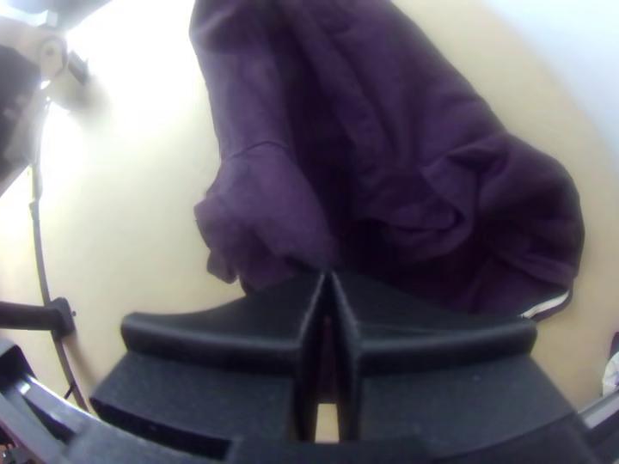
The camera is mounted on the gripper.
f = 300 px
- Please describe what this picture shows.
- A black gripper is positioned over a crumpled piece of dark purple fabric lying on a pale surface, with a dark cable at the left.
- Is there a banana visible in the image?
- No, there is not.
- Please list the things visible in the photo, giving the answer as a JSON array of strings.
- ["dark purple fabric", "black gripper jaws", "pale tabletop", "black cable", "black clamp-like object"]
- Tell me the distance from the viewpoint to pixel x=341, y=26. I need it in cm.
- around 26.0 cm
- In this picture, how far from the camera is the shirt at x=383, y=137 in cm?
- around 21.5 cm
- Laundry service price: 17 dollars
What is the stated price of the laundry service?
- 17 dollars
